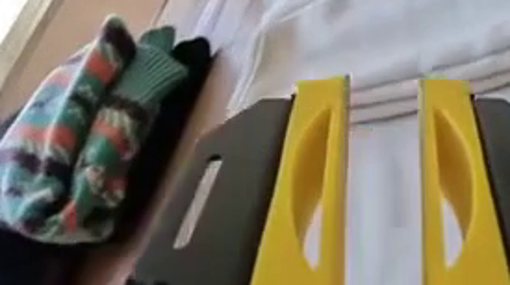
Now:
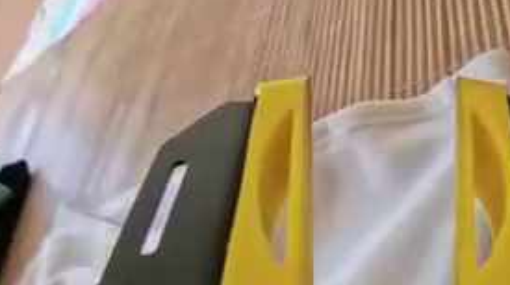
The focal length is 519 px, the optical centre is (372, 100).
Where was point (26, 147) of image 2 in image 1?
[209, 24]
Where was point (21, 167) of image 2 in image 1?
[201, 45]
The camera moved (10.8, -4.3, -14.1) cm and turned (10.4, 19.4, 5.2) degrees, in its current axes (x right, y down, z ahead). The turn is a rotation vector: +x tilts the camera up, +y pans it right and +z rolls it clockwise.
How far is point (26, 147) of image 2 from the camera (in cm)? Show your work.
Same point in image 1: (209, 24)
Lens distortion: too large to triangulate
Depth: about 97.8 cm
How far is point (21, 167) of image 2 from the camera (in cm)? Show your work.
Same point in image 1: (201, 45)
Lens distortion: too large to triangulate
Depth: about 83.7 cm
